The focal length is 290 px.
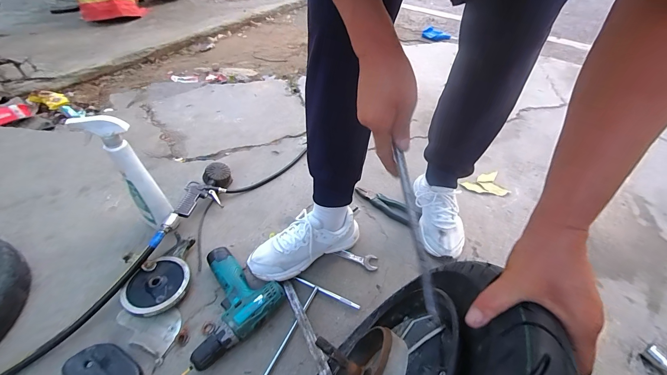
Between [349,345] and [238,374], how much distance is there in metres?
0.198

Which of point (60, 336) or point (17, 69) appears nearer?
point (60, 336)

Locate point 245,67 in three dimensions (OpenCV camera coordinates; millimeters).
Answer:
(-469, -639, 1539)

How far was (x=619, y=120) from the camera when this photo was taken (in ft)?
0.803

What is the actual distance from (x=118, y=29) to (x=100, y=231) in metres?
1.639

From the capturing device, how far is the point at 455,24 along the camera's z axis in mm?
2004

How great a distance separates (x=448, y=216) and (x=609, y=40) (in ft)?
1.566

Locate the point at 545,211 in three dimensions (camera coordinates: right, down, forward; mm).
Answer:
(196, 22, 266)

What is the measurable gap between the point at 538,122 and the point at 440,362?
3.643ft

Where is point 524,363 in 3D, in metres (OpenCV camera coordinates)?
(0.129, 0.118, 0.195)

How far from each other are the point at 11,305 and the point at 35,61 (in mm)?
1392

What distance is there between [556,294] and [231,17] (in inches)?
90.54

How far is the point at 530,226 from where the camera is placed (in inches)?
10.78

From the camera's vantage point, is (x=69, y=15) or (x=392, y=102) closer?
(x=392, y=102)

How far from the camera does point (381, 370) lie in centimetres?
28.7

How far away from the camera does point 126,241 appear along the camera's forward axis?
674 millimetres

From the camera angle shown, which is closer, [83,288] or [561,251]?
[561,251]

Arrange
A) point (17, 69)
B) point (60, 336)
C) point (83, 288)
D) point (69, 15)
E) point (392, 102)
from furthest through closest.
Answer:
point (69, 15)
point (17, 69)
point (83, 288)
point (60, 336)
point (392, 102)

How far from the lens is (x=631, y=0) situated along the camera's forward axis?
0.788 feet

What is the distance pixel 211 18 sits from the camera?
1938 millimetres

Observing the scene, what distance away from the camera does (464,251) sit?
27.21 inches

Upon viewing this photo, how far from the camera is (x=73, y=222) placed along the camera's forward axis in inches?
27.81

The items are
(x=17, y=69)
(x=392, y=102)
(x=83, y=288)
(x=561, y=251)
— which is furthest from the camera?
(x=17, y=69)
